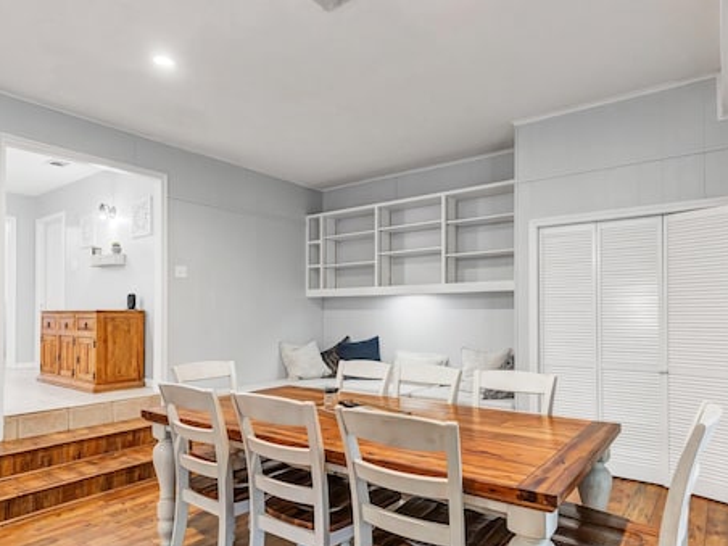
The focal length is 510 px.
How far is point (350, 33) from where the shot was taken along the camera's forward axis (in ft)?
9.47

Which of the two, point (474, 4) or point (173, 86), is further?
point (173, 86)

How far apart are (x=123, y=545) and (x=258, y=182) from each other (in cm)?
384

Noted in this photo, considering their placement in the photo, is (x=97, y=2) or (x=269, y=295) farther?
(x=269, y=295)

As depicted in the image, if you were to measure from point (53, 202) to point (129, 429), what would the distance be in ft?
14.9

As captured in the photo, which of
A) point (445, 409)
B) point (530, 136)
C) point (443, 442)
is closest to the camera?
point (443, 442)

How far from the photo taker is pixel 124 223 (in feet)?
19.5

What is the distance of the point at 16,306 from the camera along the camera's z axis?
24.6ft

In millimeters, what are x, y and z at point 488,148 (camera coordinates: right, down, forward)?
(1194, -1175, 4871)

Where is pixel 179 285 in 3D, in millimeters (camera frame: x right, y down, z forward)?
(-1716, 127, 4854)

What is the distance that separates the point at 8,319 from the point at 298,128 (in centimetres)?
571

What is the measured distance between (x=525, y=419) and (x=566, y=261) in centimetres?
193

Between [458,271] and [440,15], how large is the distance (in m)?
2.86

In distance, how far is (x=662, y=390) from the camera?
3.44m

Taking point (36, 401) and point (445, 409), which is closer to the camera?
point (445, 409)

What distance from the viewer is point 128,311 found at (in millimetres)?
5277

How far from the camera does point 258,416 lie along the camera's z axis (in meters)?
1.92

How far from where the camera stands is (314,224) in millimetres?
6306

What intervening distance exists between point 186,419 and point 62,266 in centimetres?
570

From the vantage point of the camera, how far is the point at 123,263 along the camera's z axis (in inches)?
231

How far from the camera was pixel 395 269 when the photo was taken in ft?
18.8

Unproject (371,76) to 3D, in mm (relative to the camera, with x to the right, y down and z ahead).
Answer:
(54, -1288, 3424)

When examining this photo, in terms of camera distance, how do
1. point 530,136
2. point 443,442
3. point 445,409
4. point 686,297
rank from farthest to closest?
point 530,136 > point 686,297 > point 445,409 > point 443,442
